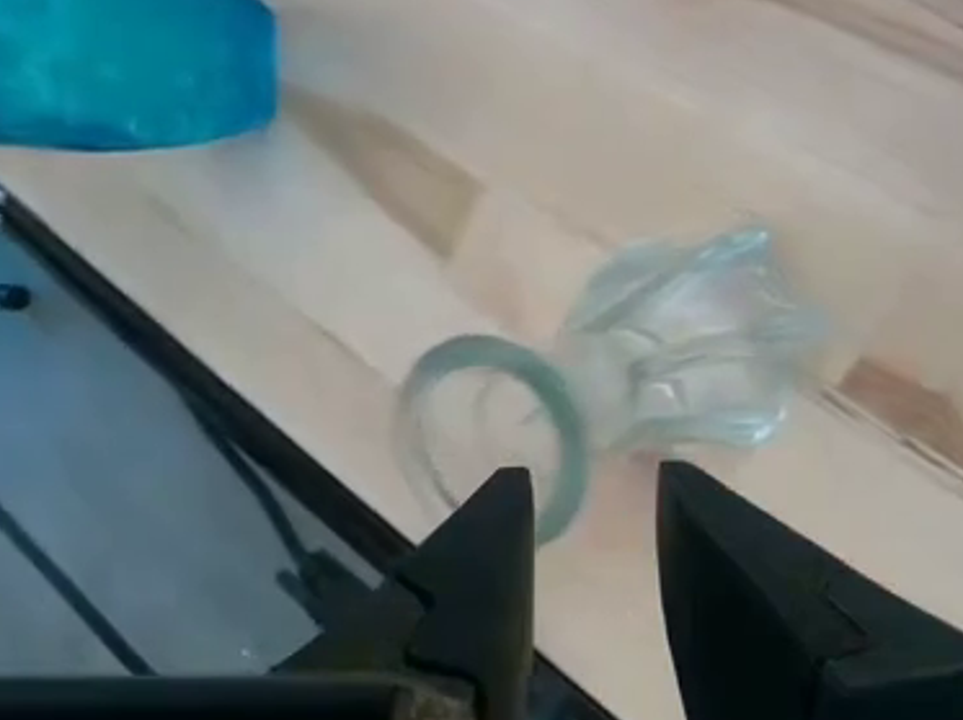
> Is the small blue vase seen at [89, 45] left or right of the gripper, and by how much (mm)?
132 millimeters left
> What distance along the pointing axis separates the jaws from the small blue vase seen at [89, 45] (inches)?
6.1 inches
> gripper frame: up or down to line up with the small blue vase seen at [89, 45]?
up
